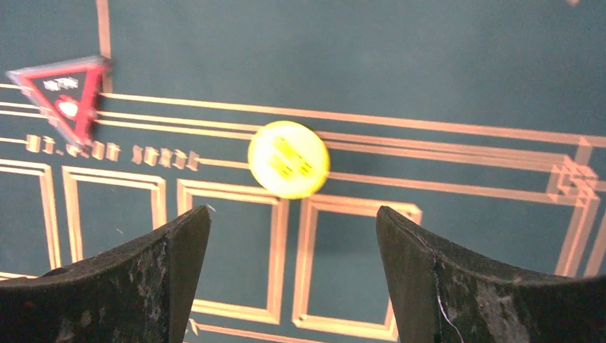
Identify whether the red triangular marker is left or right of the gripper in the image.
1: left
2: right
1
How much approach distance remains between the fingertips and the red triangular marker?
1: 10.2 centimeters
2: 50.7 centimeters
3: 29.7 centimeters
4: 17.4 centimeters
1
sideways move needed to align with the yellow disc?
0.5 centimeters to the left.
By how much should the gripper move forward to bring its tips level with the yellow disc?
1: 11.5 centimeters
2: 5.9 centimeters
2
